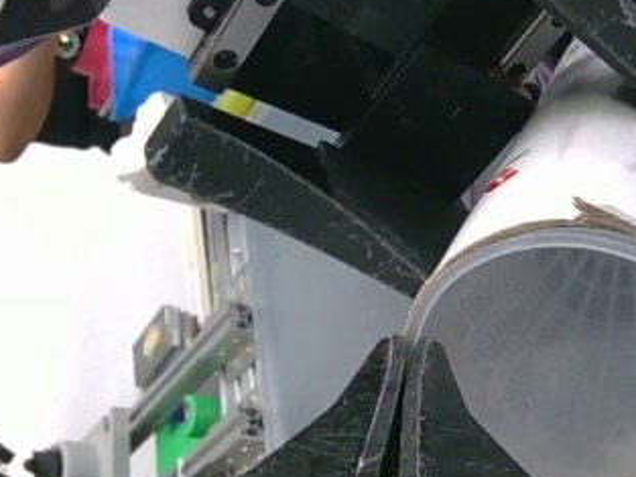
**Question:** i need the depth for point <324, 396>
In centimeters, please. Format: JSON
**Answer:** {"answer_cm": 70.6}

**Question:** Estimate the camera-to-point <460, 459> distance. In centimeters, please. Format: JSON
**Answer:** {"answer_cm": 8.7}

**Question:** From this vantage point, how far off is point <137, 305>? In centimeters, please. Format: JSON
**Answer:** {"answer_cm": 251.0}

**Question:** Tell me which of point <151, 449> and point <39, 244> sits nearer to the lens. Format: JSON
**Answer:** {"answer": "point <151, 449>"}

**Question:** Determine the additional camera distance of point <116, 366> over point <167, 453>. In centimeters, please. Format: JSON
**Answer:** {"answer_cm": 146.0}

